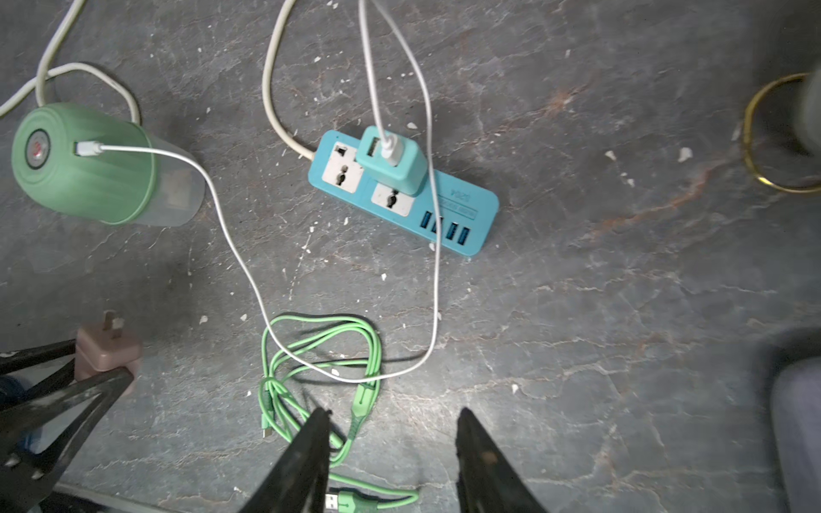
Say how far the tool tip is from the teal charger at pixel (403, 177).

Around 13.3 centimeters

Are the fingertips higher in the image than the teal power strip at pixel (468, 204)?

No

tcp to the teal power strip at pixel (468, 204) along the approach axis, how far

Around 15.0 centimeters

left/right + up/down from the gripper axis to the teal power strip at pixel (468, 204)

Right 5.4 centimeters, up 2.4 centimeters

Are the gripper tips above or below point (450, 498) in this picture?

Above

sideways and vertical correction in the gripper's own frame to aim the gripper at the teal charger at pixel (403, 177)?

Right 0.3 centimeters, up 4.8 centimeters

